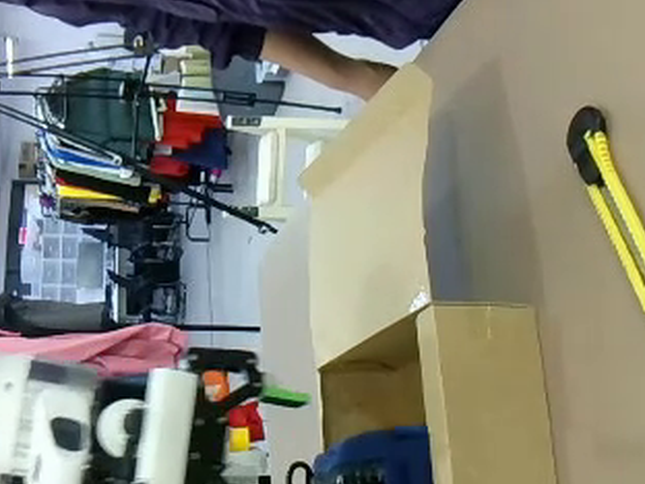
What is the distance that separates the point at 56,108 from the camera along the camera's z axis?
13.925 ft

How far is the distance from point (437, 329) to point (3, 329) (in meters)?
2.037

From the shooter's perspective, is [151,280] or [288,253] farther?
[151,280]

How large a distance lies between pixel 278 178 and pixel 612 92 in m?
2.690

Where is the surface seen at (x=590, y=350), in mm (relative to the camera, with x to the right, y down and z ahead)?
(173, 67, 459)

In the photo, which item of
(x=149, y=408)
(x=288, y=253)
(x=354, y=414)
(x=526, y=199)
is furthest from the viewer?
(x=288, y=253)

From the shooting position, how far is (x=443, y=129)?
0.664 metres

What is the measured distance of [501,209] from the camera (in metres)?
0.572

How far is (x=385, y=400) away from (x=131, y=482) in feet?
1.035

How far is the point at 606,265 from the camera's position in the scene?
450mm

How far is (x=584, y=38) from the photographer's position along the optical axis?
478 millimetres

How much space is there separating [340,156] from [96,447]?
1.152 feet

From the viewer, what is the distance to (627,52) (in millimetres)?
436

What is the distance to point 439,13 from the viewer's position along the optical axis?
725mm

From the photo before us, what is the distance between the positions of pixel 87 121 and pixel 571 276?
418.1cm

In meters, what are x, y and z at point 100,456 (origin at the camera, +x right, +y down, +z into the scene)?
(-0.146, 0.137, 0.459)

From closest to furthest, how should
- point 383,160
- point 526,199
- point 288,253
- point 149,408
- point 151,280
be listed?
point 149,408
point 526,199
point 383,160
point 288,253
point 151,280

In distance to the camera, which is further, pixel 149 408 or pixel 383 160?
pixel 383 160

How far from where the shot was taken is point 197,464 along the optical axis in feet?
1.644

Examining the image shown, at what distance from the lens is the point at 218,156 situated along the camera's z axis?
5039 millimetres

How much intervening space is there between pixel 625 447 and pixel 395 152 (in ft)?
0.942

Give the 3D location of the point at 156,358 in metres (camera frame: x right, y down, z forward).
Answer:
(-0.524, 0.360, 2.295)

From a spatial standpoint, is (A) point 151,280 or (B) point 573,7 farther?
(A) point 151,280
